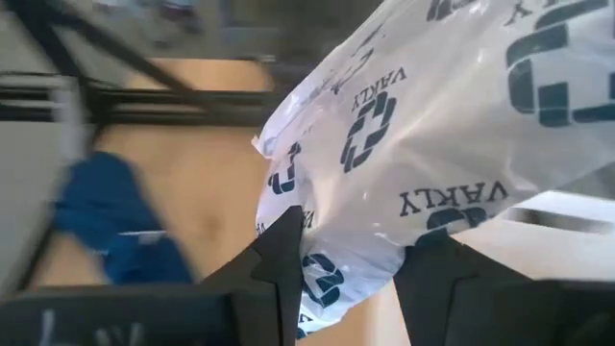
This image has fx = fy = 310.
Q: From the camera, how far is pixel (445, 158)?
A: 6.9 cm
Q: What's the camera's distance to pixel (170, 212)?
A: 47.1 cm
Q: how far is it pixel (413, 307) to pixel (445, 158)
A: 3.5 cm
